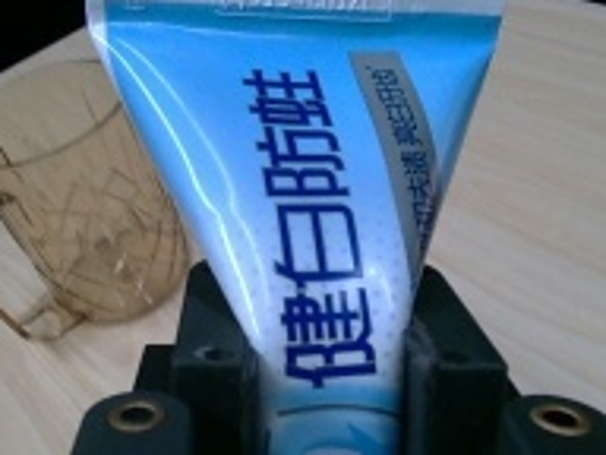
[INFO] nearer of the spot at 4,453 and the toothpaste tube located at 317,175: The toothpaste tube located at 317,175.
[INFO] the spot at 320,314 camera distance: 8 centimeters.
[INFO] the spot at 405,80 depth: 10 centimeters.
[INFO] the spot at 358,124 depth estimate: 9 centimeters.
[INFO] estimated depth of the spot at 172,11: 10 centimeters.
[INFO] camera range to the spot at 348,203: 9 centimeters.
[INFO] dist the spot at 326,412 to the spot at 320,314: 1 centimeter.
